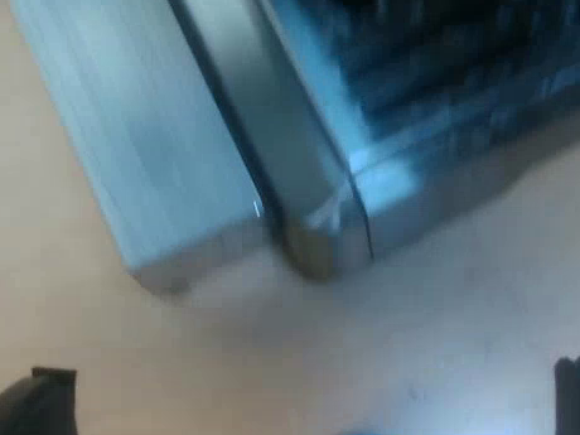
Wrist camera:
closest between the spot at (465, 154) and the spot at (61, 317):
The spot at (465, 154)
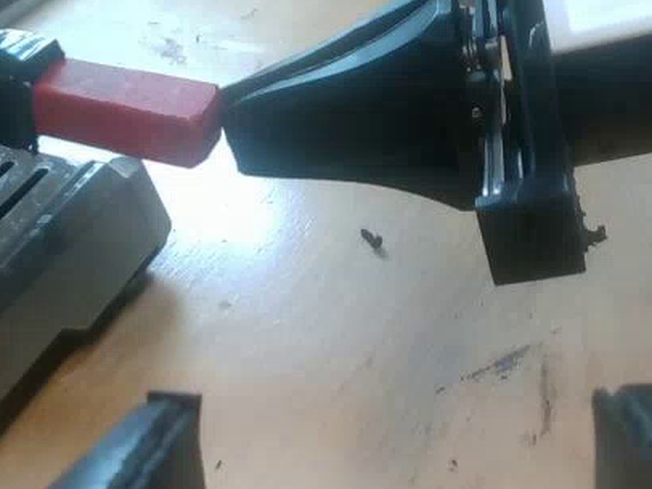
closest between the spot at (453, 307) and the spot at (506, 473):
The spot at (506, 473)
